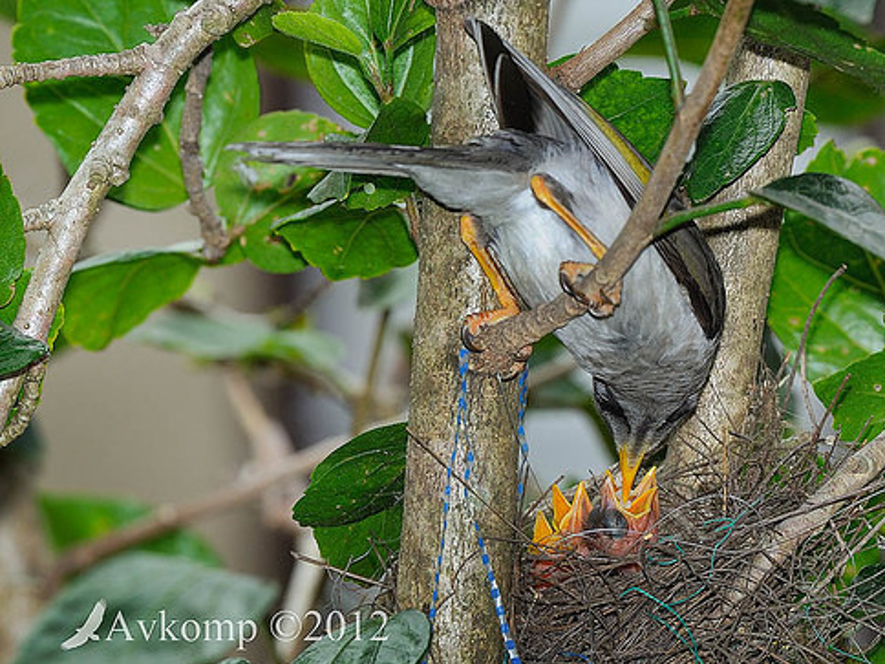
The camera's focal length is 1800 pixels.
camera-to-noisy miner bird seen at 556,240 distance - 79 centimetres
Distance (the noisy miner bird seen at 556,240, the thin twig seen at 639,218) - 18 centimetres
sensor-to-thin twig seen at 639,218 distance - 61 centimetres
